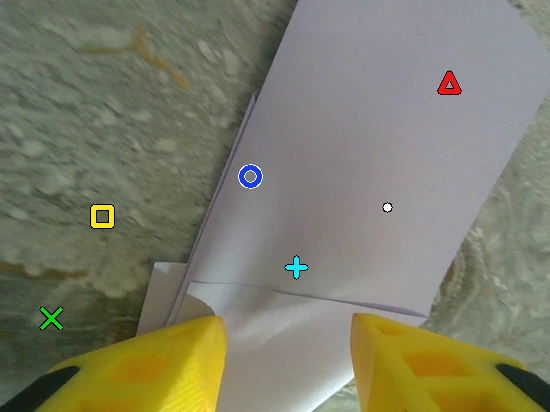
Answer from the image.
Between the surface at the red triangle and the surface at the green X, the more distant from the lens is the surface at the red triangle.
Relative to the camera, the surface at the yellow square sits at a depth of 0.07 m.
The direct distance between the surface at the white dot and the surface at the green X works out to 0.09 m.
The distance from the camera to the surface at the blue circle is 0.08 m.
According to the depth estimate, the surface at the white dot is 0.11 m from the camera.
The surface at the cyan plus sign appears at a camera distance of 0.10 m.
